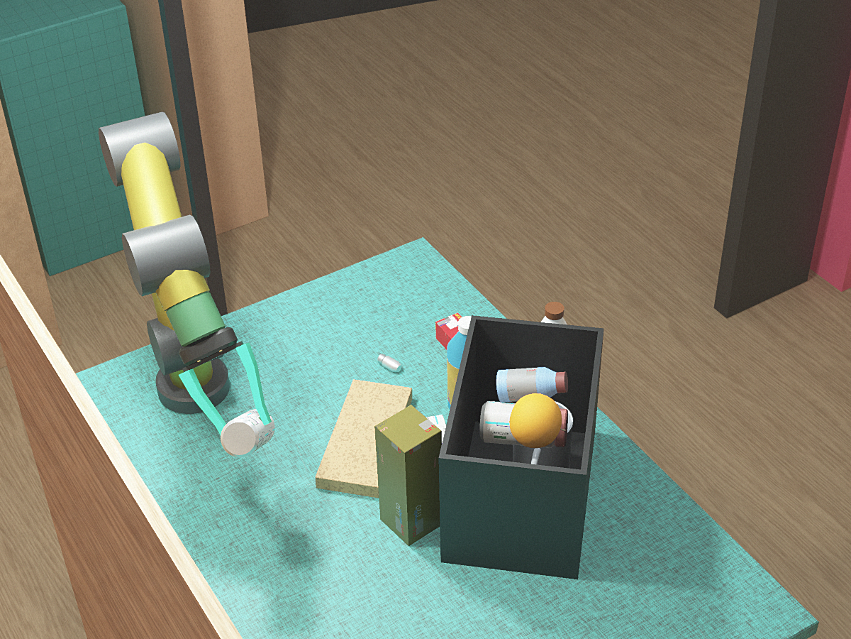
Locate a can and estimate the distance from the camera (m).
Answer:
(246, 434), 1.887 m

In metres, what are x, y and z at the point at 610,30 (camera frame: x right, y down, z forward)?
(0.656, -1.020, 4.924)

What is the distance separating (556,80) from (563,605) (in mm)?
2978

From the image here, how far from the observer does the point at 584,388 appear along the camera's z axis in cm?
215.5

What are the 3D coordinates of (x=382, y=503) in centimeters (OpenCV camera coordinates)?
(-6.4, 27.2, 206.1)

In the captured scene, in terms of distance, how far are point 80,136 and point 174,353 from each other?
1713 mm

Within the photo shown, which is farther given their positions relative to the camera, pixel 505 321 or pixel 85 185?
pixel 85 185

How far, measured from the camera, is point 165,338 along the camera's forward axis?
218.8cm

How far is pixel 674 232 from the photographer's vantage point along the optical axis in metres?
4.032

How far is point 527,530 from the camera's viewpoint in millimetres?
1950

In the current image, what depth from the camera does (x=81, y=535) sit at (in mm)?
2249

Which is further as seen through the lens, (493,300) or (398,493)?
(493,300)

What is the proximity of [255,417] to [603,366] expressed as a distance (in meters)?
1.807

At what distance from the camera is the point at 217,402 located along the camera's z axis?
2.279 meters

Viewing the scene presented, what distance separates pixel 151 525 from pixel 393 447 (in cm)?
41.8

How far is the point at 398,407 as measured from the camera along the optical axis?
7.347 feet

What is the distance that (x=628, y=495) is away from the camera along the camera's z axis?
2.120m

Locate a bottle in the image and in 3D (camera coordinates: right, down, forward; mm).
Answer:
[530,383], at (152, 92, 2018)
